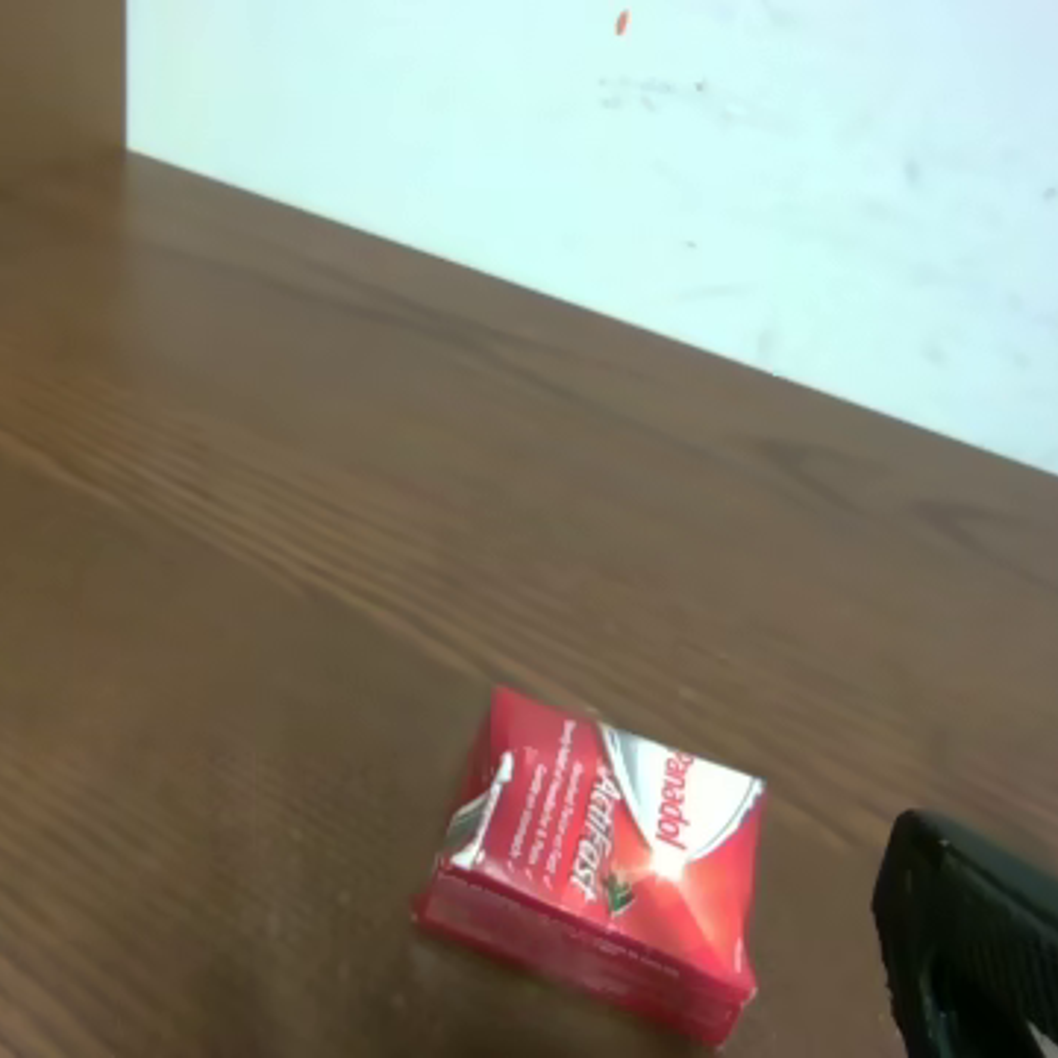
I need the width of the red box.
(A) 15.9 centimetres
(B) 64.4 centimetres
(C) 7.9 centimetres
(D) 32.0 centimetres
(C) 7.9 centimetres

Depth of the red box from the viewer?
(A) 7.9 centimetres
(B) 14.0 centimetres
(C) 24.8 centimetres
(C) 24.8 centimetres

